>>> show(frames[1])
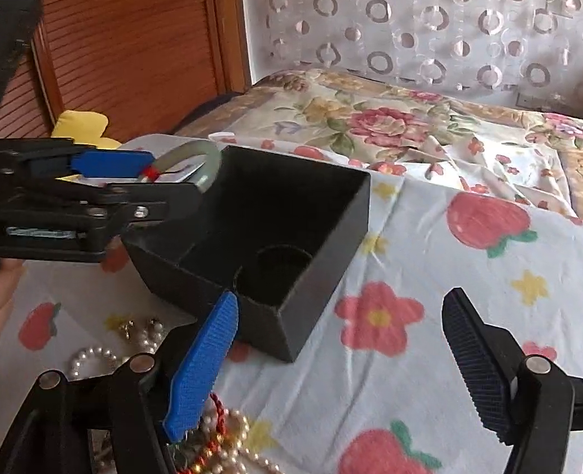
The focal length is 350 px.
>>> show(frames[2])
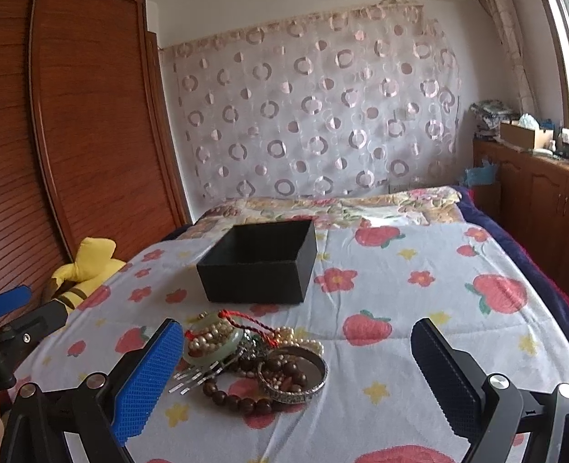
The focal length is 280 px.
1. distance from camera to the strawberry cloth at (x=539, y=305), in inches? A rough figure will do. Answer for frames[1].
8 inches
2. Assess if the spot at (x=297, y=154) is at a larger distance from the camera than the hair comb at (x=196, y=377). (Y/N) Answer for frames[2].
Y
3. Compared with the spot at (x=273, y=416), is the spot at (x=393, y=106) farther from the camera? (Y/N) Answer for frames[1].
Y
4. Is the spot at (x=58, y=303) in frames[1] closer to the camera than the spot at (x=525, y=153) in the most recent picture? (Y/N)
Y
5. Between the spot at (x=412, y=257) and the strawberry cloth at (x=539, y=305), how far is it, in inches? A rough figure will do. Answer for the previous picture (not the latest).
4 inches
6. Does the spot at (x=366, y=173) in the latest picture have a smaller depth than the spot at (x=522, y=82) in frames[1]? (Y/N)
N
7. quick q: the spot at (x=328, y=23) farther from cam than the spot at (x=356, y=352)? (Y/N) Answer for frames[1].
Y
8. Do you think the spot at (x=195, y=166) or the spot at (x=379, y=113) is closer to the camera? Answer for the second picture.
the spot at (x=379, y=113)
